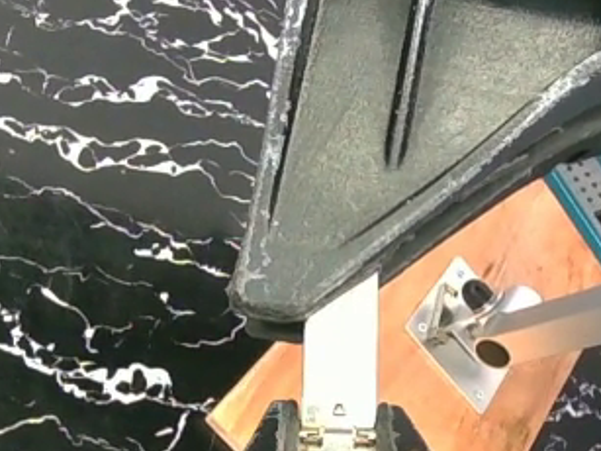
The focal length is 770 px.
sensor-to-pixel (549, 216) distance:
756 millimeters
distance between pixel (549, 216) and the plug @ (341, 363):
667 millimeters
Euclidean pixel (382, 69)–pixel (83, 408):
375 millimeters
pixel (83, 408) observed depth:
463 millimeters
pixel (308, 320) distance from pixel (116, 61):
476 millimeters
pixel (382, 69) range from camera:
147 millimeters
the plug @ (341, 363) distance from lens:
135 millimeters
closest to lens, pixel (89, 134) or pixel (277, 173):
pixel (277, 173)
